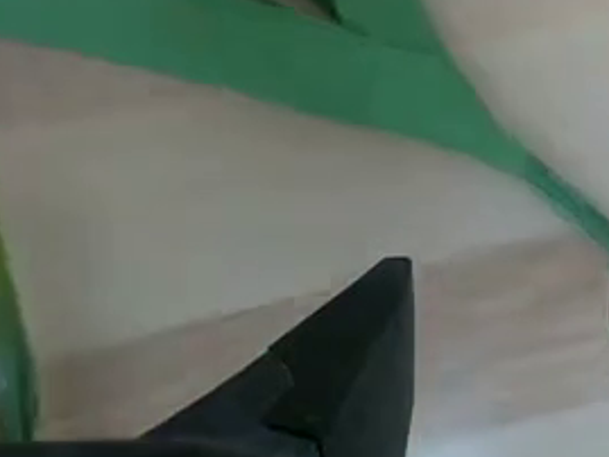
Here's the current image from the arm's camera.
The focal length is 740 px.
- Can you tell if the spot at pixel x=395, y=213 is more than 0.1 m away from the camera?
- Yes
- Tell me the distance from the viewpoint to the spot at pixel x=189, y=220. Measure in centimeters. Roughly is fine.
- Roughly 14 cm.
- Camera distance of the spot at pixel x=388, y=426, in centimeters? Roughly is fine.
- The camera is 8 cm from the spot at pixel x=388, y=426.
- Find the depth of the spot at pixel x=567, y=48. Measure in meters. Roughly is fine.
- Maybe 0.13 m.
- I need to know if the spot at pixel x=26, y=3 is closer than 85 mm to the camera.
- No
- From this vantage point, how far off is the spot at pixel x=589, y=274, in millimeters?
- Roughly 156 mm.
